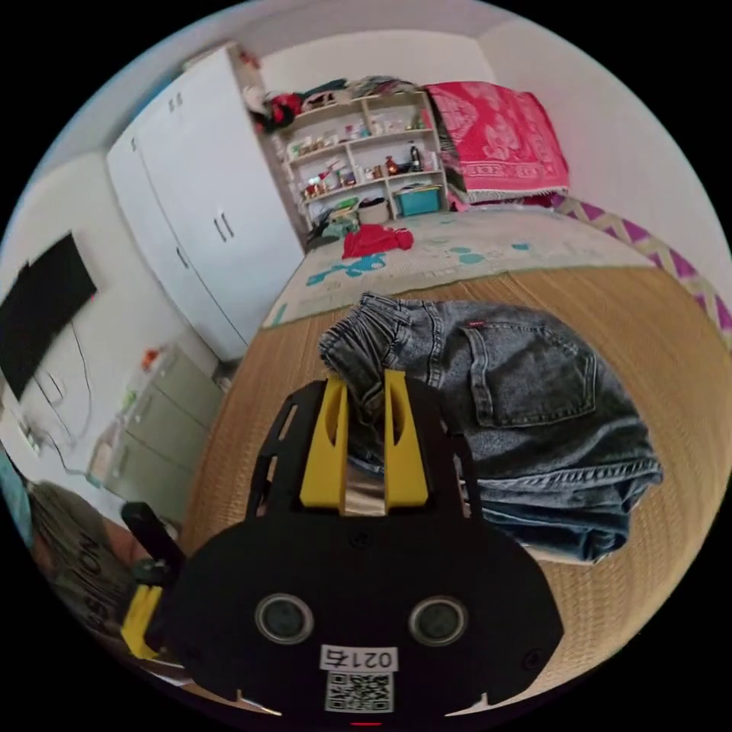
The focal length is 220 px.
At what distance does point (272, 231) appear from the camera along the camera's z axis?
1230mm

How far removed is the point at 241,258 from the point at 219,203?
1.523ft

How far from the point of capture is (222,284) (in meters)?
1.430

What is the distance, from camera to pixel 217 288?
144.2 centimetres

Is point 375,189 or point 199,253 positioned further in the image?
point 375,189

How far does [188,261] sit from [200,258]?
5.02 inches

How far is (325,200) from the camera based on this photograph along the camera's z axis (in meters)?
1.747

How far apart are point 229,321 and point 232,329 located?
86 mm

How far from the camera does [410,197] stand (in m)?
1.624

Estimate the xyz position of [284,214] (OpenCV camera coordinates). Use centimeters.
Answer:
(-57.6, -106.3, 116.6)

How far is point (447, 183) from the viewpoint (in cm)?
144.2

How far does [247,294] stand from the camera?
151.9 cm

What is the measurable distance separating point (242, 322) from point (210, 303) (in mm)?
346

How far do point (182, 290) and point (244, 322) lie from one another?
2.187ft

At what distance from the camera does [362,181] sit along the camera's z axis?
5.034 ft

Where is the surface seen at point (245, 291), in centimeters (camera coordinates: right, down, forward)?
(-98.6, -65.1, 150.2)

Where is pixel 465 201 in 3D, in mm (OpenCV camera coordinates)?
(797, -1433, 1377)

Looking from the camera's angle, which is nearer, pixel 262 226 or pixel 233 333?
pixel 262 226

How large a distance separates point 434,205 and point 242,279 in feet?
6.003

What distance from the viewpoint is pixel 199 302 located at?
148.6 cm
